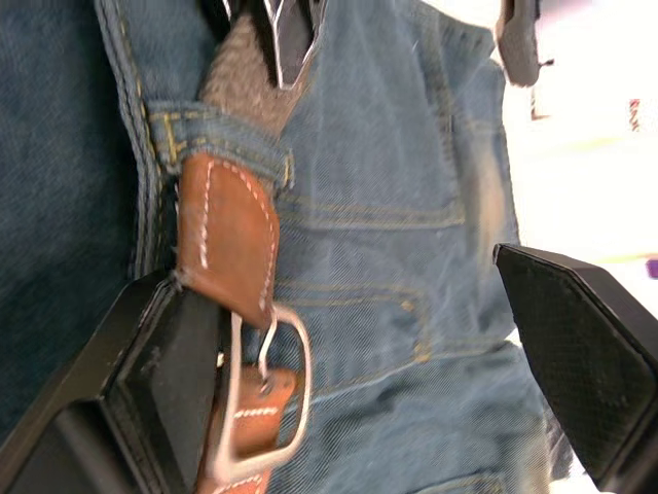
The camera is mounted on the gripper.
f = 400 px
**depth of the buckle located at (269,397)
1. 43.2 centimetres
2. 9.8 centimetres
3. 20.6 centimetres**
2.

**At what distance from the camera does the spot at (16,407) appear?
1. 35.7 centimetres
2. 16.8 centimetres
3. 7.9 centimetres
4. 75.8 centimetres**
3.

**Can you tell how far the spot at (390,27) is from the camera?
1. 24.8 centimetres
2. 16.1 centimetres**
1.

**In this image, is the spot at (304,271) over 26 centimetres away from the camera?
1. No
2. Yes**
1.

